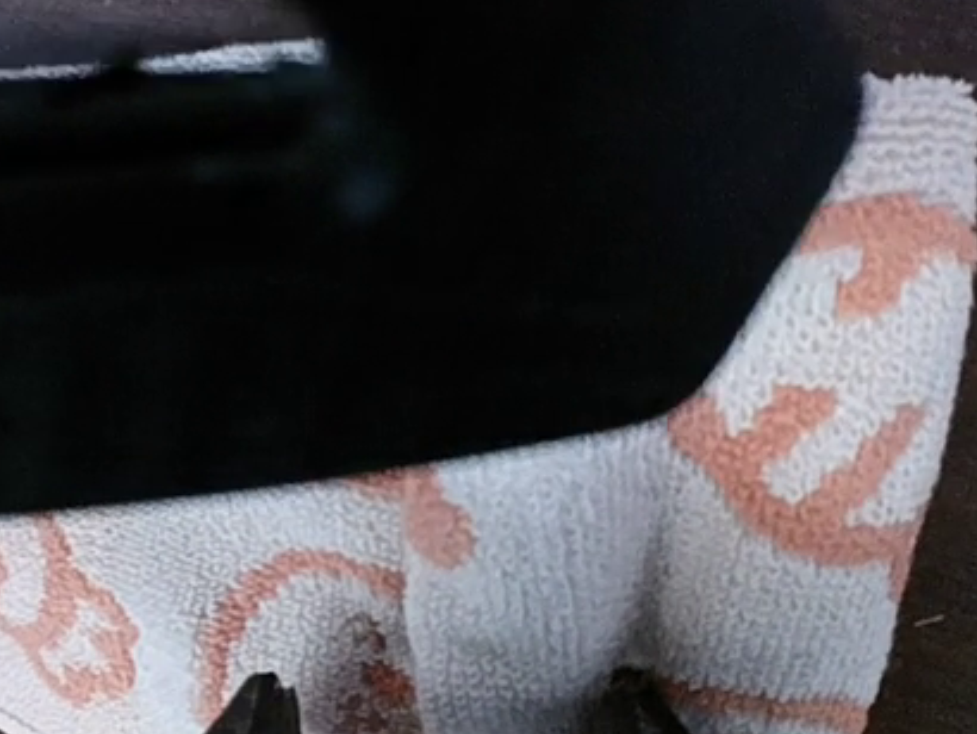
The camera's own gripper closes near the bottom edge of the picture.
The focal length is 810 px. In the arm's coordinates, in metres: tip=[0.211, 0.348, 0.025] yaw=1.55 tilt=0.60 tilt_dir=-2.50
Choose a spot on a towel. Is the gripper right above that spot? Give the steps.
Towel: at (449, 606)
Spot straight below the gripper: (444, 711)
Error right in the picture: about 0.006 m
Error up in the picture: about 0.019 m
Picture right, in the arm's axes = (cos(yaw), sin(yaw)) = (cos(1.55), sin(1.55)) = (0.021, 1.000)
Picture up, in the arm's axes = (-sin(yaw), cos(yaw)) = (-1.000, 0.021)
Move = error right * picture right + error up * picture up = 0.006 * (0.021, 1.000) + 0.019 * (-1.000, 0.021) = (-0.019, 0.006) m
Goal = tip + move = (0.211, 0.348) + (-0.019, 0.006) = (0.192, 0.354) m
Length of the move = sqrt((-0.019)^2 + 0.006^2) = 0.01992 m
Lined up (within 0.02 m)? 0.01992 < 0.02, so yes
